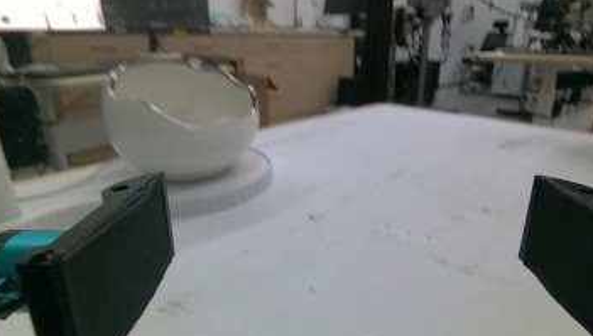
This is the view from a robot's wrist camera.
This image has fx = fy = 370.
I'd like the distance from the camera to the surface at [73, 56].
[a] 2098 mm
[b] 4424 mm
[a]

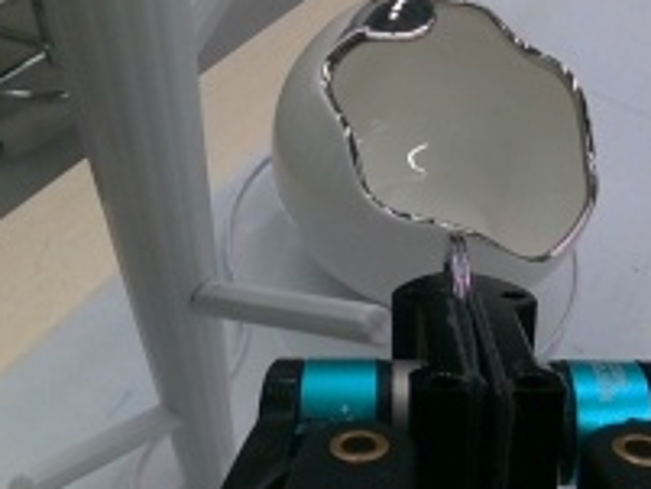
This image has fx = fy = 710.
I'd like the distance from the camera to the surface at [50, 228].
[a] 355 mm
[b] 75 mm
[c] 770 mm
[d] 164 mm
[a]

